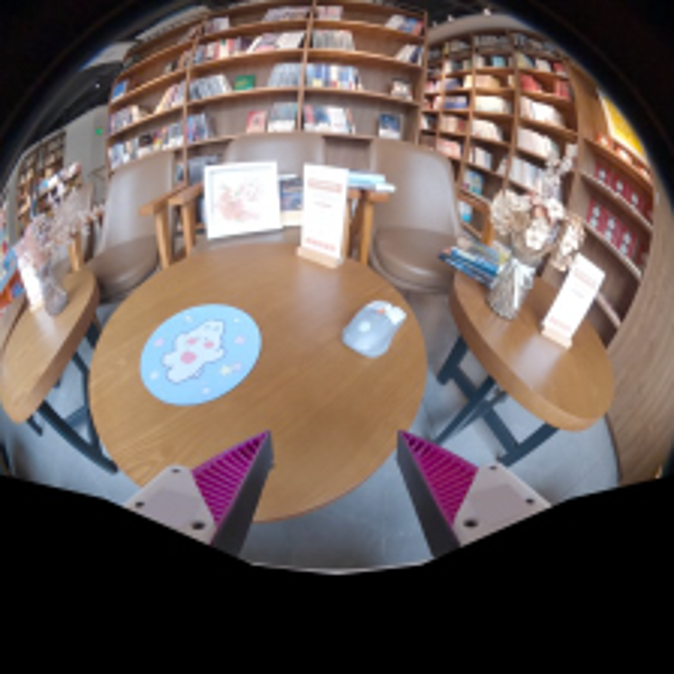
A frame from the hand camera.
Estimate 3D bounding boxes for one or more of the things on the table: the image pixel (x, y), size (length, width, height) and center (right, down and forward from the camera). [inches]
- blue computer mouse: [371, 329]; [3.9, 2.4, 1.7]; [2.3, -0.5, 15.7] in

